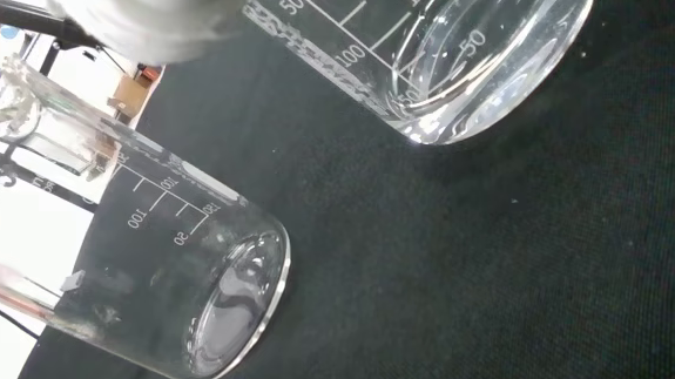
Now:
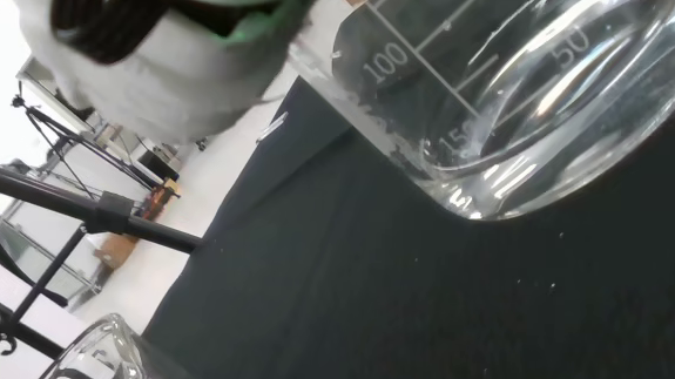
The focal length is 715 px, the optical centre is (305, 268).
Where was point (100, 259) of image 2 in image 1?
[115, 108]
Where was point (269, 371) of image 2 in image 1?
[233, 148]
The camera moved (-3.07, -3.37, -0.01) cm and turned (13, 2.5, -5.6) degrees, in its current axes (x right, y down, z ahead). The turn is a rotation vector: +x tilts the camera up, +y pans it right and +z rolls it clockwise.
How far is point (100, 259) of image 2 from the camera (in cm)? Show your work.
Same point in image 1: (115, 108)
Lens distortion: small
Without the rotation = (115, 108) rotated by (-13, -2.5, 5.6) degrees = (95, 253)
Disparity in y = 253 - 259 = -6 px, too small to triangulate
Depth by eye: about 395.4 cm
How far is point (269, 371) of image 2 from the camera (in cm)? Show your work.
Same point in image 1: (233, 148)
Lens distortion: small
Without the rotation = (233, 148) rotated by (-13, -2.5, 5.6) degrees = (206, 303)
Disparity in y = 303 - 371 = -68 px
Pixels from centre = 303 - 268 = 35 px
Depth = (focal length * move down - pixels from centre * move ahead) / disparity = (715 * (-3.37) - 35 * (-0.01)) / (-68) = (-2409.55 - (-0.35)) / (-68) = -2409.2 / (-68) = 35.4 cm
